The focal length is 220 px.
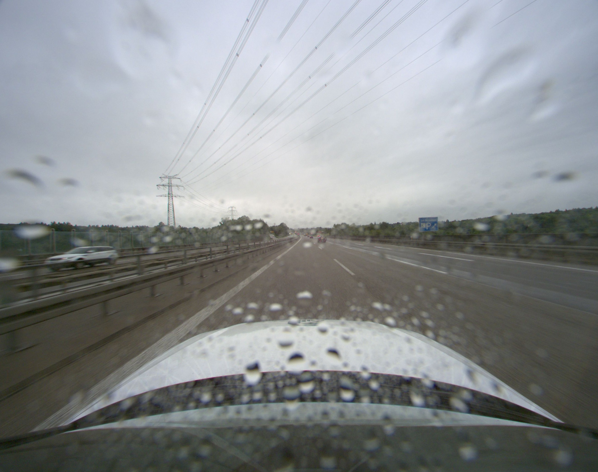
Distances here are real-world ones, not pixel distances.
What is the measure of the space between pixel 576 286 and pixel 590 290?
35 cm

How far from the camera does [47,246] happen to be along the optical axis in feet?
72.0

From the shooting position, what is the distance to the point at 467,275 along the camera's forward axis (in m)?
8.28

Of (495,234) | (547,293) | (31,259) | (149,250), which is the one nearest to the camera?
(547,293)

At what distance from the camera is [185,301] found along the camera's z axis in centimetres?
543

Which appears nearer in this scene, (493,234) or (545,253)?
(545,253)

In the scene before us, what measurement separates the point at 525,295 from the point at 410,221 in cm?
2493

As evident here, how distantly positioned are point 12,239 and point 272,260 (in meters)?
23.4

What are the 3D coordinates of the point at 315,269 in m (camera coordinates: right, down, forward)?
(0.57, 1.63, 10.65)

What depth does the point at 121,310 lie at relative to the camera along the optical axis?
4.68 m

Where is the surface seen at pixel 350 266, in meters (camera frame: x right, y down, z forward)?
(2.44, 1.60, 11.61)

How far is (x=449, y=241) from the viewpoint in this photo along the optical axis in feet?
78.3

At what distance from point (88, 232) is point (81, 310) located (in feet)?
104

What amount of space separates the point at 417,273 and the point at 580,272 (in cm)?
602

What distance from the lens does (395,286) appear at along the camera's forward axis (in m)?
6.80

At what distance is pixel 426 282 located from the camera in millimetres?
7239

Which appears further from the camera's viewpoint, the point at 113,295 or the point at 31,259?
the point at 31,259

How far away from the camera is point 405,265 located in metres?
11.3

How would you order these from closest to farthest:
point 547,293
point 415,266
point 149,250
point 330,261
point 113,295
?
point 113,295 → point 547,293 → point 415,266 → point 330,261 → point 149,250

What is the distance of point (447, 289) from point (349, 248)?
22400 mm

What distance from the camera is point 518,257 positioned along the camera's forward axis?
1409 centimetres

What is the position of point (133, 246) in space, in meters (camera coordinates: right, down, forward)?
(-25.06, 1.68, 32.97)

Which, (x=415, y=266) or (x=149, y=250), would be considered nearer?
(x=415, y=266)
